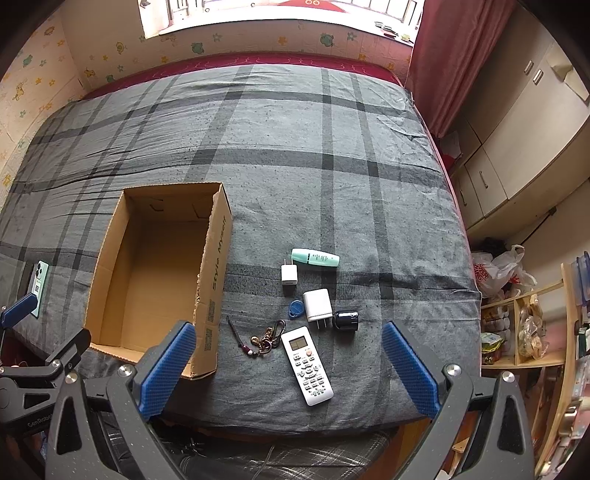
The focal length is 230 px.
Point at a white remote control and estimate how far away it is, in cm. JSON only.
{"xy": [304, 357], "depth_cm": 35.3}
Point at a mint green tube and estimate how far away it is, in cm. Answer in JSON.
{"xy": [304, 255], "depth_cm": 41.6}
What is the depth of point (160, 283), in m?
0.396
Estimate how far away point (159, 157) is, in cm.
51.5
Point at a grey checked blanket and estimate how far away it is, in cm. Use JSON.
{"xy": [322, 159], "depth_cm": 52.2}
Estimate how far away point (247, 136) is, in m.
0.541
